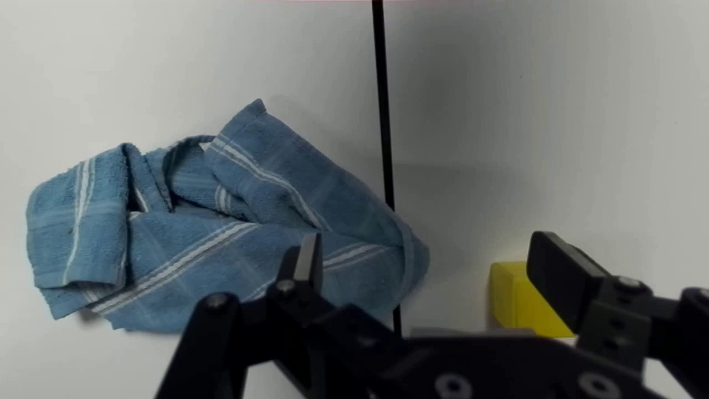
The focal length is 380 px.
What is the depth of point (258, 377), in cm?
36.6
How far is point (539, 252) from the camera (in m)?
0.156
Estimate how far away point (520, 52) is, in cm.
32.9
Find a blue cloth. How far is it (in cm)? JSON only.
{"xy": [188, 260], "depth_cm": 30.2}
